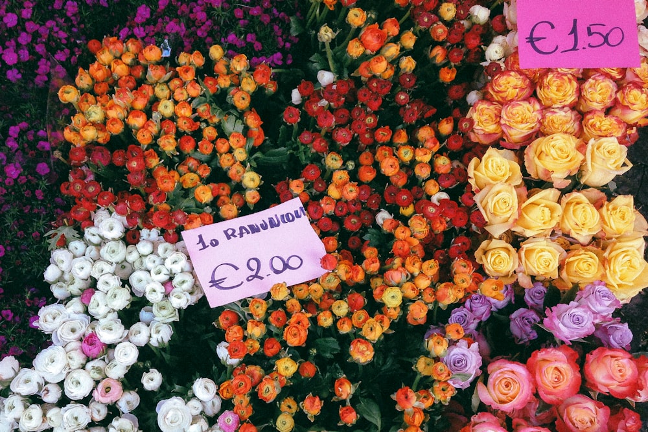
The purple rose at pixel (463, 363) — how wide is it in reality in centimeters?
Just about 5.2 cm.

The pink rose at pixel (555, 373) — how wide is it in reality in centimeters?
Just about 5.8 cm.

How long is the pink price tag at pixel (254, 252) from one end to the other in centimeters?
15.7 cm, roughly.

Is the pink price tag at pixel (254, 252) or is the pink rose at pixel (555, 373) the farther one from the camera?
The pink price tag is more distant.

The pink rose at pixel (555, 373) from the pink price tag at pixel (254, 252), distance in centimeters?
About 36.9 cm apart.

